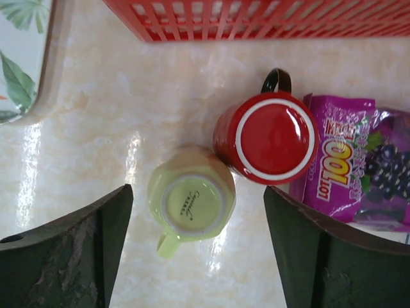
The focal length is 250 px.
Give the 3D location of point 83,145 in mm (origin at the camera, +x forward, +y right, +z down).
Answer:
(285, -138, -12)

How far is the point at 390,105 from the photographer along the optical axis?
12.23 inches

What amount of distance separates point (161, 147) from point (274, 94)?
142 millimetres

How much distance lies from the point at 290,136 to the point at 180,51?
15.9cm

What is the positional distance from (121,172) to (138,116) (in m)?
0.067

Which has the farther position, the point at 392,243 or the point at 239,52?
the point at 239,52

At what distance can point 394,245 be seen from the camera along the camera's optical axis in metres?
0.067

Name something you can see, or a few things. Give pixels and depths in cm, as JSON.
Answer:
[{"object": "purple snack bag", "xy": [359, 160], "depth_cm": 24.0}, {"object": "red mug", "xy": [268, 136], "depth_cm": 21.4}, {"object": "light green mug", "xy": [191, 200], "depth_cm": 18.5}]

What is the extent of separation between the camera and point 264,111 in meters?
0.212

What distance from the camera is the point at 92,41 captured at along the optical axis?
277 millimetres

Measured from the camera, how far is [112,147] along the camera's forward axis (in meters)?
0.287

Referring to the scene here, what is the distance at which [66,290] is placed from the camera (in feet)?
0.250

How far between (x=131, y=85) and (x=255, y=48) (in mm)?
149

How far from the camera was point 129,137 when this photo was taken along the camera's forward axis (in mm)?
288

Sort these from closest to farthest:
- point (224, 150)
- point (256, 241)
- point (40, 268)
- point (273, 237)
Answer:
point (40, 268)
point (273, 237)
point (224, 150)
point (256, 241)

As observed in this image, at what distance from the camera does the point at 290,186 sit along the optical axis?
0.977ft

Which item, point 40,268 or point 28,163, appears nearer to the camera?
point 40,268

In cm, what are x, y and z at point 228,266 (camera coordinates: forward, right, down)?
(30.9, 2.9, 13.6)
